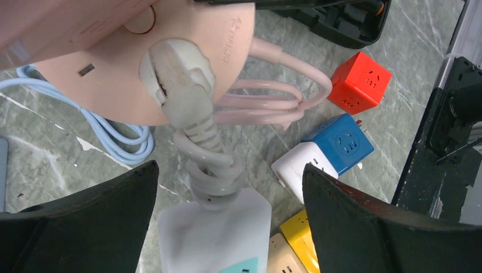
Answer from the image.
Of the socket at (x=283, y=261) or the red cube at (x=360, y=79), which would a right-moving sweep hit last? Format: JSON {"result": "the red cube"}
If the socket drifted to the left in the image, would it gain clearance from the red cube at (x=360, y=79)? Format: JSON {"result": "yes"}
